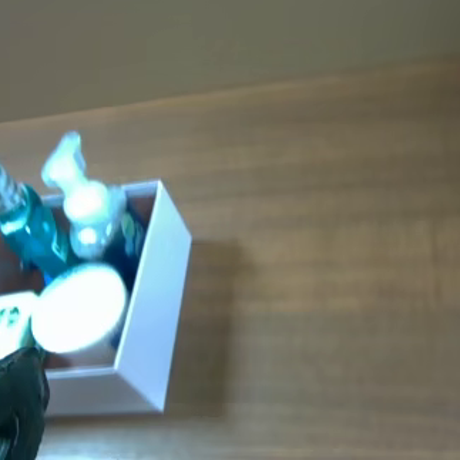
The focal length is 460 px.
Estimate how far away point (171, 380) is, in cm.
41.3
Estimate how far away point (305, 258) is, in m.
0.473
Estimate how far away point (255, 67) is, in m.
0.683
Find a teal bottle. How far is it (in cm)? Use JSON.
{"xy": [34, 237], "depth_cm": 39.6}
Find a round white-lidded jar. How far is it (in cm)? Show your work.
Position in the image: (79, 312)
Edge pixels: (67, 361), (91, 264)
Span in pixels = √((91 - 67)² + (361 - 264)²) = 100 px
Real span ≈ 8.2 cm
Distance = focal length × real span / span in pixels = 460 × 8.2 / 100 = 37.7 cm
